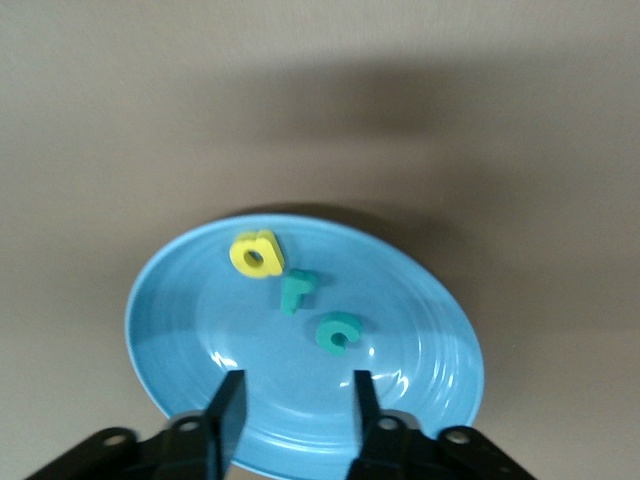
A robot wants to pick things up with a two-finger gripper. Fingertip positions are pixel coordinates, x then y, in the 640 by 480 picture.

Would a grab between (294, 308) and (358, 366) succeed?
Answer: No

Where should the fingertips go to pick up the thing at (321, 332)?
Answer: [[319, 358], [354, 300]]

